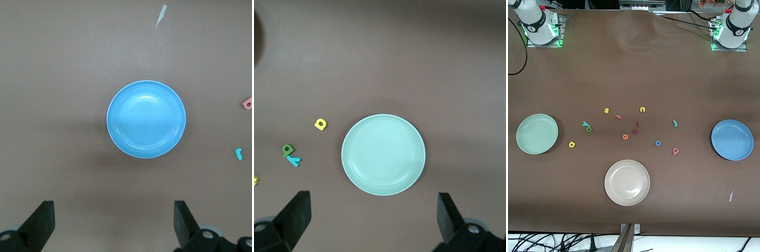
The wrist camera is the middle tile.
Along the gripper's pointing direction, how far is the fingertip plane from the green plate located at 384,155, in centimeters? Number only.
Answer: 36.5
